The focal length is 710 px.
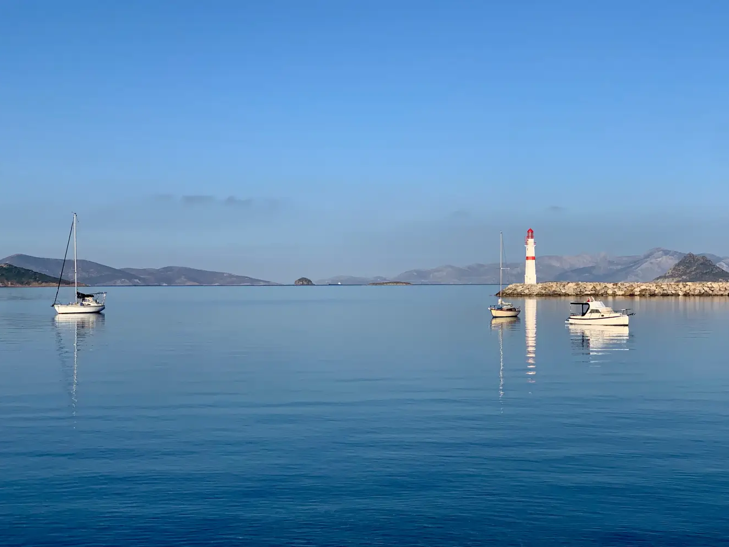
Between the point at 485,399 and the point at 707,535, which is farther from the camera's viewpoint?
the point at 485,399

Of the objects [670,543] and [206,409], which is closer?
[670,543]

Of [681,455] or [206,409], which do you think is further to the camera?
[206,409]

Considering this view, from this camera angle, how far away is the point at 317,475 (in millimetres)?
17584

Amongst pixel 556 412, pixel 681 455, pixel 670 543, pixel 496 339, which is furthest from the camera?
pixel 496 339

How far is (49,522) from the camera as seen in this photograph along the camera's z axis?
14385 millimetres

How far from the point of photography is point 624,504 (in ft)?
49.8

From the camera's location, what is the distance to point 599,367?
40.2m

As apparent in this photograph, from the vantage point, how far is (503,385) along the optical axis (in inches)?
1318

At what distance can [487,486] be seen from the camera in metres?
16.5

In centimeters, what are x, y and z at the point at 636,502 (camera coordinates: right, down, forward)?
(591, 497, 1528)

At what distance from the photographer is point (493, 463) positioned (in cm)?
1861

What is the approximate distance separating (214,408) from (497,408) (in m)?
10.9

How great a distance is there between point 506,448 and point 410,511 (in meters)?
6.21

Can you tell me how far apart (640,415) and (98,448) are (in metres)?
18.3

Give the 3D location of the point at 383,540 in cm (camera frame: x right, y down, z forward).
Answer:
(35, 501, 1331)

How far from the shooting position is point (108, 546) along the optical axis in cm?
1309

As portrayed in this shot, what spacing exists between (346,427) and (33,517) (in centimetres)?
1074

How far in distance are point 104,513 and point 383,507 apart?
5.83 m

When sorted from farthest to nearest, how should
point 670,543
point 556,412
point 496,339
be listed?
1. point 496,339
2. point 556,412
3. point 670,543

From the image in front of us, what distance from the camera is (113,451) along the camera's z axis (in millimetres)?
20472

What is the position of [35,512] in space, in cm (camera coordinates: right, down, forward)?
(-692, 503, 1504)

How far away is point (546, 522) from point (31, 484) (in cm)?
1201
